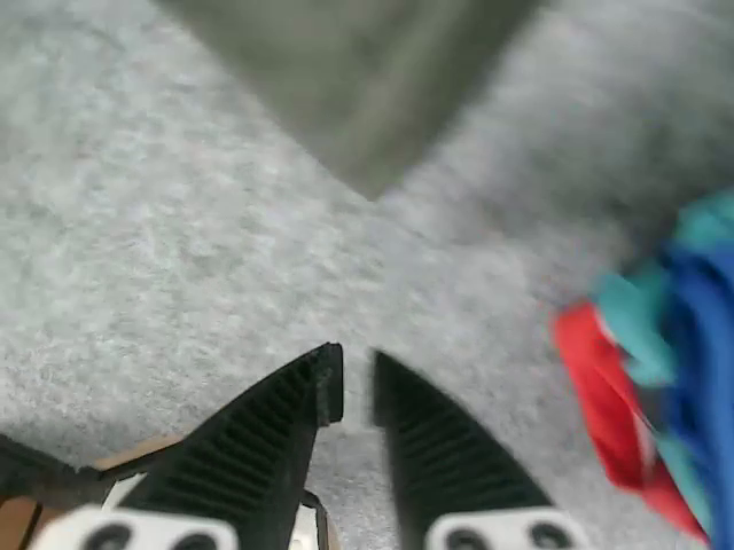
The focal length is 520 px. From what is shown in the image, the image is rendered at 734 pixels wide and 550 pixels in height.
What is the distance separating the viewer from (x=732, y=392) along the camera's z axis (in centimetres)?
11.6

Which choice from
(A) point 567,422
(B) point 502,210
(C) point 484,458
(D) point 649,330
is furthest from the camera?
(A) point 567,422

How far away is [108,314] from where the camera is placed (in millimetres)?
200

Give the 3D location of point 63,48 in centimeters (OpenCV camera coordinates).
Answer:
(-8.5, -6.3, 14.9)

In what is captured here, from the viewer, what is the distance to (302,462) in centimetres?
10.7

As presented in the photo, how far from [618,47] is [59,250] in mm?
188

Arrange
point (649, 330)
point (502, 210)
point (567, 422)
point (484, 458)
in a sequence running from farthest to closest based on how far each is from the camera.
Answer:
point (567, 422) > point (502, 210) > point (649, 330) > point (484, 458)

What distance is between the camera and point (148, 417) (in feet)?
0.749

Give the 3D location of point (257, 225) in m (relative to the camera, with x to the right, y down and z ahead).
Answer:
(-0.035, -0.015, 0.174)

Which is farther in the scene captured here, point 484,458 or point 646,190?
point 646,190

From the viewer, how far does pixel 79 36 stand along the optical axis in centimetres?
14.6

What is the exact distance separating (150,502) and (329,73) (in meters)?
0.114

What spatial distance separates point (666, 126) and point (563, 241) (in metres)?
0.043

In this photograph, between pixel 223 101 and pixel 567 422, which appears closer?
pixel 223 101

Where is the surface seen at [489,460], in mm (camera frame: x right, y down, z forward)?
(22, 33, 91)

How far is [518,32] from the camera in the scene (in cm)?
13.6

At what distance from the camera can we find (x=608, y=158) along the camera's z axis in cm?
15.1

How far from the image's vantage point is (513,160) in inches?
6.07

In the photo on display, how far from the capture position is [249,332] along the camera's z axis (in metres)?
0.199

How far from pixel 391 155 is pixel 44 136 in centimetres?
10.9

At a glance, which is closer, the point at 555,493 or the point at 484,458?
the point at 484,458

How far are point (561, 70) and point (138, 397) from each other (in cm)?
20.1

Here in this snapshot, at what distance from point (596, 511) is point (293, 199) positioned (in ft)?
0.650
